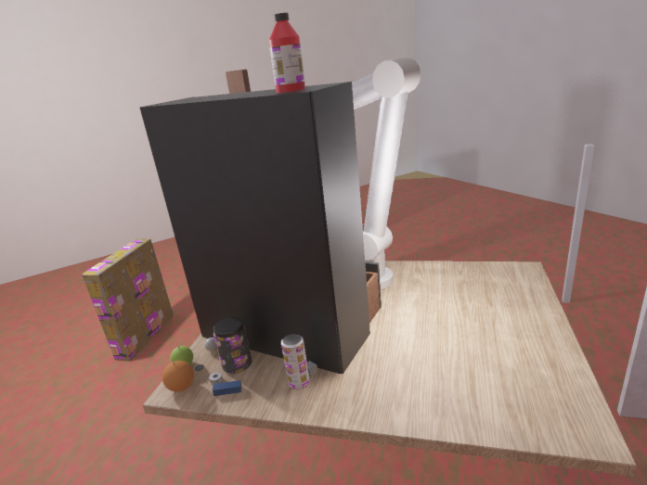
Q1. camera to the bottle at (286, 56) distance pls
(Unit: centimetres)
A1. 87.0

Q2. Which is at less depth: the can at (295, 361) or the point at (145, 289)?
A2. can at (295, 361)

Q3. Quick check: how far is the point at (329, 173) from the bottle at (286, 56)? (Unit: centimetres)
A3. 24.9

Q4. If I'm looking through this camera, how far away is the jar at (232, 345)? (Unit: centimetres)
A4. 107.6

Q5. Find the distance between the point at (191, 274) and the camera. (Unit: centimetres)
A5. 119.1

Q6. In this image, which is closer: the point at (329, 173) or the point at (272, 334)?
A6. point at (329, 173)

